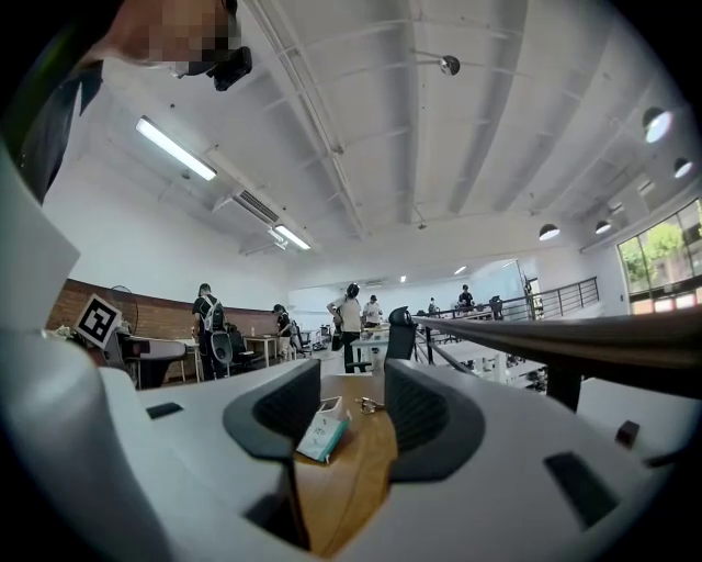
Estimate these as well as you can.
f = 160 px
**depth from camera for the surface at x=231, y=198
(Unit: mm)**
Its depth is about 1948 millimeters.

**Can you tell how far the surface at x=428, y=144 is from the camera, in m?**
Looks like 2.005 meters.

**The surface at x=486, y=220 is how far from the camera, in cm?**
The camera is 373.2 centimeters from the surface at x=486, y=220.

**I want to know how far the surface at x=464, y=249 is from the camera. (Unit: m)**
3.887 meters, roughly.

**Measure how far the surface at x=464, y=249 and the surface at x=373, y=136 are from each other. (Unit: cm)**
roughly 356.7 centimeters

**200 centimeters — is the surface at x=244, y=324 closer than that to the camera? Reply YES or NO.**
NO

